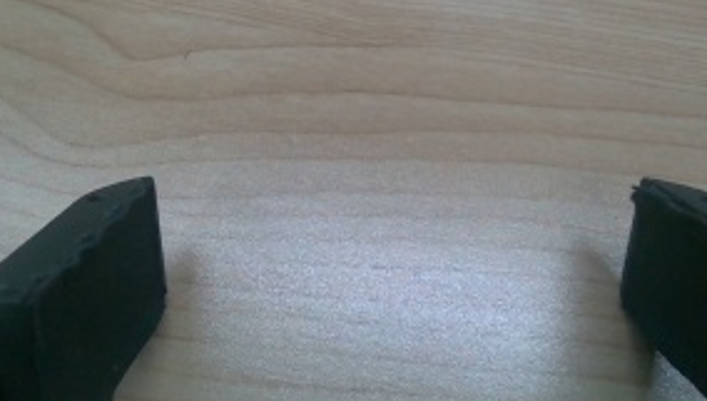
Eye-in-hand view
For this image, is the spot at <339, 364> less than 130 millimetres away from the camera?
Yes

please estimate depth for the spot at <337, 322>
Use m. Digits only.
0.100

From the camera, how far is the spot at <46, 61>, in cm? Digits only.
12.4

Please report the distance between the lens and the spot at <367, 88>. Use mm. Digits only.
122

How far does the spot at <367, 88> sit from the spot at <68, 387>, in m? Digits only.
0.083

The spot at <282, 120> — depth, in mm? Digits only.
118

